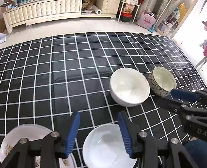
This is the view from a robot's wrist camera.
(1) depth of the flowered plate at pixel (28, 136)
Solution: Maybe 181 mm.
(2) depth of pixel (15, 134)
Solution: Maybe 165 mm.
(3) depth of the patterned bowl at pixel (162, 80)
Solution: Maybe 374 mm.
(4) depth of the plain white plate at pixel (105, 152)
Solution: Maybe 221 mm.
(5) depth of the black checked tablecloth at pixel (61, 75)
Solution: Maybe 325 mm.
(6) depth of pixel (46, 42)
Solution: Maybe 400 mm.
